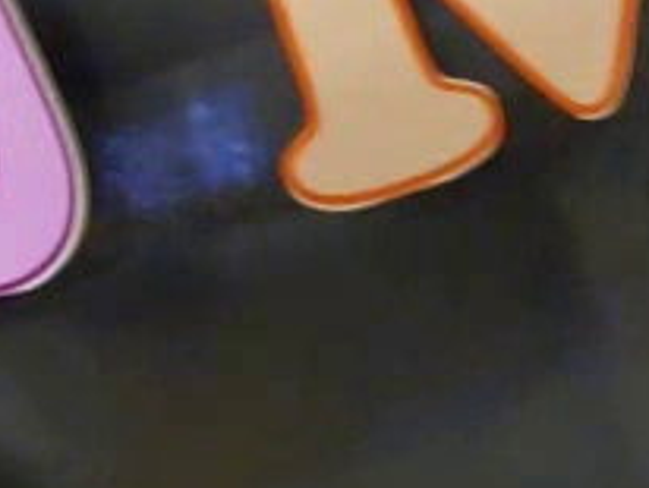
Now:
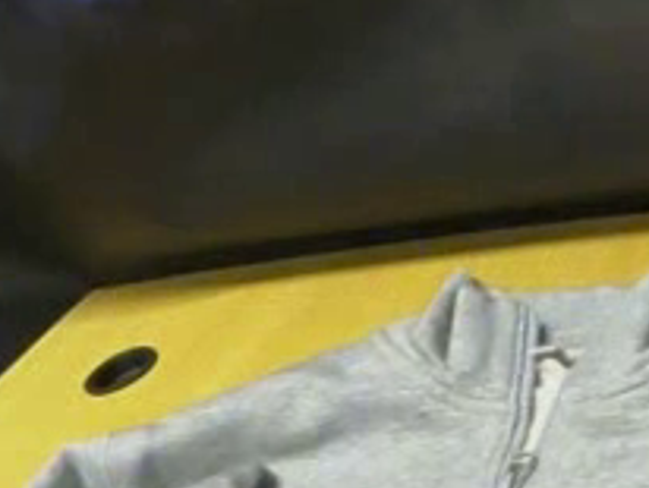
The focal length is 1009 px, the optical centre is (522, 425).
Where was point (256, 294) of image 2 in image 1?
out of view
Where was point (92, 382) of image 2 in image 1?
out of view
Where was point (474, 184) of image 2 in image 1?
out of view
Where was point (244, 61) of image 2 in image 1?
[274, 435]
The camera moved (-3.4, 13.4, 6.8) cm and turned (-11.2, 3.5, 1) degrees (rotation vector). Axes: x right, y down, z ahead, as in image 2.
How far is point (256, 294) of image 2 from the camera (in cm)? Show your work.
Same point in image 1: out of view, so can't triangulate
Depth ≈ 68.4 cm
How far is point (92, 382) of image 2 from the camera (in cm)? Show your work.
Same point in image 1: out of view, so can't triangulate
Depth ≈ 64.6 cm
